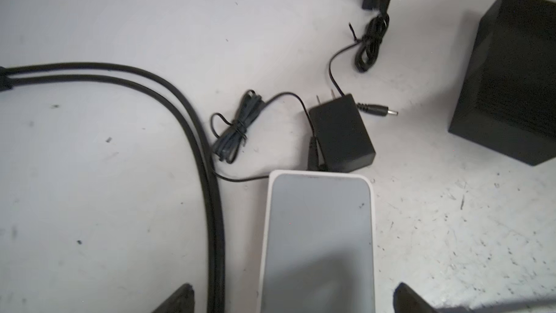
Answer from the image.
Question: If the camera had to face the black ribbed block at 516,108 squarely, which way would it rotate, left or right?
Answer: Right.

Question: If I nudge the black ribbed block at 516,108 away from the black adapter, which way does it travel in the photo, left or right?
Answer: Right.

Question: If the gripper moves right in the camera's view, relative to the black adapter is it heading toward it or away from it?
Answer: Toward it.

